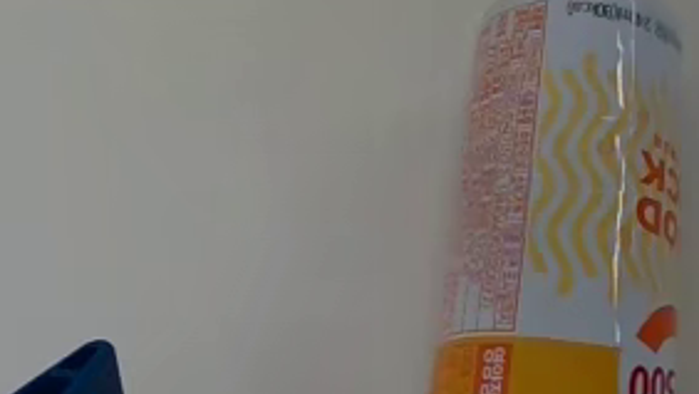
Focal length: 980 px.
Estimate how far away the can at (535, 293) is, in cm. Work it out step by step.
Real span ≈ 4.9 cm
Endpoints: (444, 289), (674, 300)
Apparent span = √((674 - 444)² + (300 - 289)²) = 230 px
Depth = focal length · real span / apparent span = 980 · 4.9 / 230 = 20.9 cm
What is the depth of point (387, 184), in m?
0.269
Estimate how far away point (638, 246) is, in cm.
20.3
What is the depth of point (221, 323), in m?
0.259
